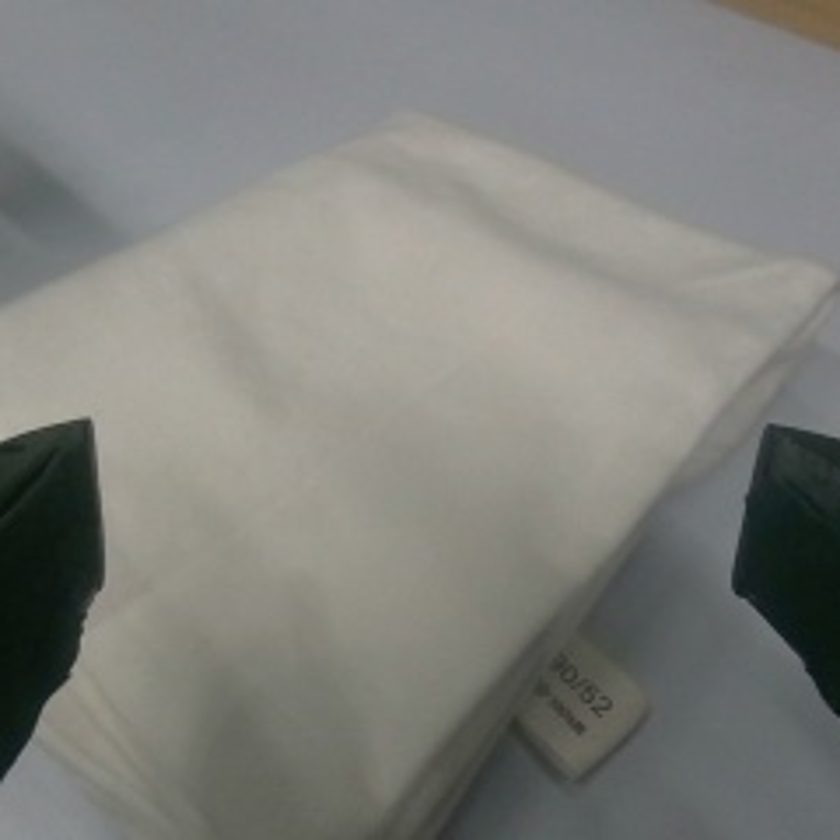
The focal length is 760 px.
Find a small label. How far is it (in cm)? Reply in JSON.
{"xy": [579, 701], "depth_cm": 13.7}
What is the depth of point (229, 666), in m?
0.117
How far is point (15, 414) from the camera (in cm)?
14.5
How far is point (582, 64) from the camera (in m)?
0.271
